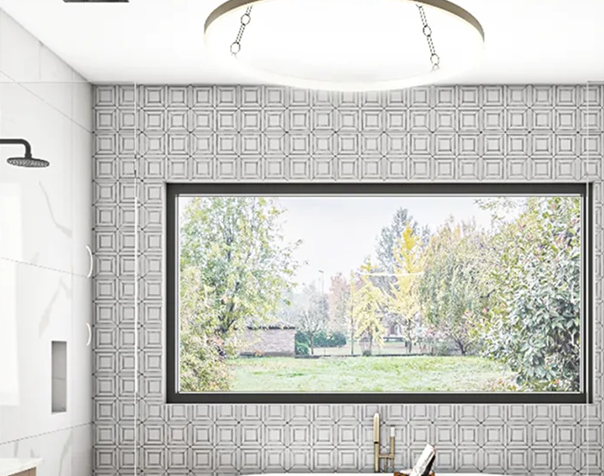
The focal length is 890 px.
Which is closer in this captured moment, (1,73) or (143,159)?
(1,73)

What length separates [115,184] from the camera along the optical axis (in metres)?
5.33

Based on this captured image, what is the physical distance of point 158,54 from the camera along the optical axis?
5.01m

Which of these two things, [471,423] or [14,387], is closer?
[14,387]

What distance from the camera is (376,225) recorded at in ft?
17.8

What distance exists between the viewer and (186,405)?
528 centimetres

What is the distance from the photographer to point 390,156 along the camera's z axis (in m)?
5.38

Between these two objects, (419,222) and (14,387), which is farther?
(419,222)

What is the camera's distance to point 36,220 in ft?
14.3

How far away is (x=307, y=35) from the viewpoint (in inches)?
144

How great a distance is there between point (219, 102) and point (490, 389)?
2.34 meters

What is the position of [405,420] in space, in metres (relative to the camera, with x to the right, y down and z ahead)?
(0.61, 1.08, 5.16)

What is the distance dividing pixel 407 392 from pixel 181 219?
169cm

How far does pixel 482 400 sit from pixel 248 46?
2408 millimetres

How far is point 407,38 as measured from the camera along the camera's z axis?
164 inches

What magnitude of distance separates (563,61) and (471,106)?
644 mm

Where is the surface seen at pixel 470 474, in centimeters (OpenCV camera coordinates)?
(99, 139, 505)

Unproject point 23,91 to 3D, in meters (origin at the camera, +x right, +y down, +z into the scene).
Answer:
(-1.27, -0.66, 4.40)

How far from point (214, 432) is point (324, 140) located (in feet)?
6.07

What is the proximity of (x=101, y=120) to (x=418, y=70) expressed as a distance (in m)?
2.00

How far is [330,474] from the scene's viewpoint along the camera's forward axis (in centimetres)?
509
